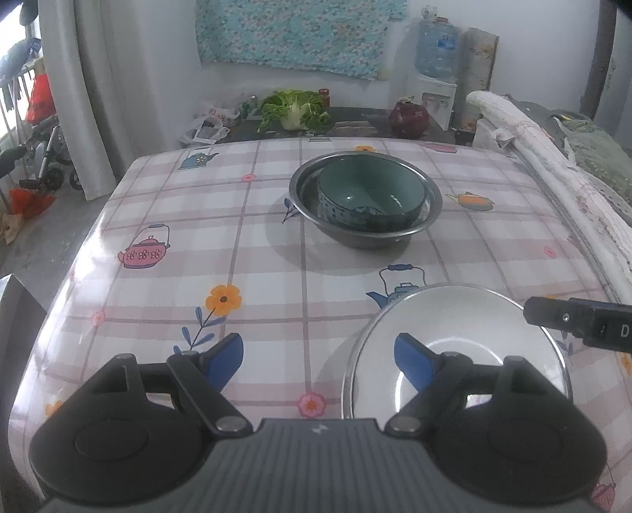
Q1. depth from camera for the surface at (x=345, y=94)
A1. Approx. 1791 mm.

Q2. For the surface at (x=108, y=169) and the surface at (x=373, y=313), which is farther from the camera?
A2. The surface at (x=108, y=169).

Q3. Which is farther away in this picture, the surface at (x=320, y=216) or the surface at (x=536, y=79)?
A3. The surface at (x=536, y=79).

Q4. Is the surface at (x=275, y=160) more distant from the camera than 770 mm? (Y/N)
A4. N.

Q5. Along the viewing direction, how far away is the surface at (x=283, y=304)?
A5. Approx. 268 mm.

Q6. How much distance lies between the surface at (x=108, y=169) and the surface at (x=345, y=94), point to point?
A6. Approx. 1591 mm.

